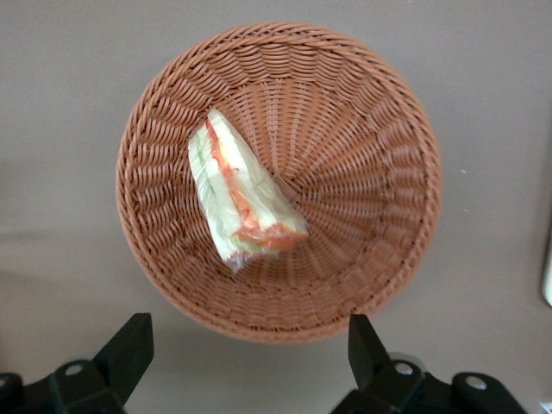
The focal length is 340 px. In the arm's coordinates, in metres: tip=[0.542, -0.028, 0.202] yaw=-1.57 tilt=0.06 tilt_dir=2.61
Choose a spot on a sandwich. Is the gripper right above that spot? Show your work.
Sandwich: pixel (241, 194)
Going straight down, the gripper lands at: (265, 253)
Gap right in the image ≈ -0.018 m
Gap up in the image ≈ 0.045 m
Image right, in the arm's axes = (cos(yaw), sin(yaw)) = (cos(-1.57), sin(-1.57)) = (0.001, -1.000)
Image up, in the arm's axes = (-sin(yaw), cos(yaw)) = (1.000, 0.001)
Move = gap right × image right + gap up × image up = -0.018 × (0.001, -1.000) + 0.045 × (1.000, 0.001) = (0.045, 0.018) m
New position = tip + move = (0.542, -0.028) + (0.045, 0.018) = (0.587, -0.010) m
Length of the move = √(0.045² + 0.018²) = 0.048 m
Lined up (within 0.02 m)? 0.048 ≥ 0.02, so no
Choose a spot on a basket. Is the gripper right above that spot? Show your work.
Basket: pixel (362, 172)
Going straight down, the gripper lands at: (265, 253)
Gap right in the image ≈ 0.090 m
Gap up in the image ≈ 0.052 m
Image right, in the arm's axes = (cos(yaw), sin(yaw)) = (cos(-1.57), sin(-1.57)) = (0.001, -1.000)
Image up, in the arm's axes = (-sin(yaw), cos(yaw)) = (1.000, 0.001)
Move = gap right × image right + gap up × image up = 0.090 × (0.001, -1.000) + 0.052 × (1.000, 0.001) = (0.052, -0.090) m
New position = tip + move = (0.542, -0.028) + (0.052, -0.090) = (0.594, -0.118) m
Length of the move = √(0.052² + (-0.090)²) = 0.104 m
Lined up (within 0.02 m)? 0.104 ≥ 0.02, so no
